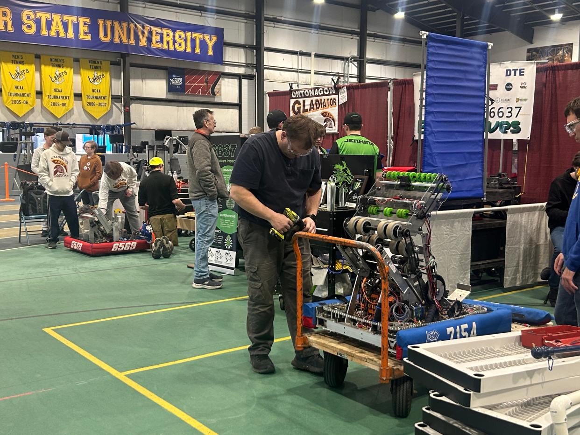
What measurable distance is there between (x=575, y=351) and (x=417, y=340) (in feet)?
3.18

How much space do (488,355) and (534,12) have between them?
72.0 feet

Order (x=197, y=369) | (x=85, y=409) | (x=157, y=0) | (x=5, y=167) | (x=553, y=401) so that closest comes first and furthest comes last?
(x=553, y=401) → (x=85, y=409) → (x=197, y=369) → (x=5, y=167) → (x=157, y=0)

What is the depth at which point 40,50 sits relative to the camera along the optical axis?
17.2 meters

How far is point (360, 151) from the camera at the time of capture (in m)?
5.73

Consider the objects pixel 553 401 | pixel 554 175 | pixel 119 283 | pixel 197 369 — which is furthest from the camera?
pixel 554 175

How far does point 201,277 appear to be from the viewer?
21.5 feet

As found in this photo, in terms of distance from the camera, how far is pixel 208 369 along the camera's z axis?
4117mm

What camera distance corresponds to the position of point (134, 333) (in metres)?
4.92

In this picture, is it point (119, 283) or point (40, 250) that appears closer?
point (119, 283)

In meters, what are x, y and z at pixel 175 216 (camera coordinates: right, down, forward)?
(-1.72, -0.02, 8.80)

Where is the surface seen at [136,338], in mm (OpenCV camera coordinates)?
(-1260, 995, 4793)

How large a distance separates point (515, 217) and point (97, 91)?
1479 cm

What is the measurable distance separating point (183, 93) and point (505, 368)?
18554mm

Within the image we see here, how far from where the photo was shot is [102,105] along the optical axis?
18234 mm

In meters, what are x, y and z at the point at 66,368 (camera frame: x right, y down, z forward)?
(-1.58, 1.07, 4.14)

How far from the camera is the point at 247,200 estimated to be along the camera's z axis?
12.1ft

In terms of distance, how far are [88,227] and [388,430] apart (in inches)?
268

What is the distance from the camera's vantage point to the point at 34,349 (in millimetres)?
4527

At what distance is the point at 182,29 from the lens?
18.9m

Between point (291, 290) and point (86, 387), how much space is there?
1.48 metres

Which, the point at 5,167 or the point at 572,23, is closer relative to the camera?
the point at 5,167
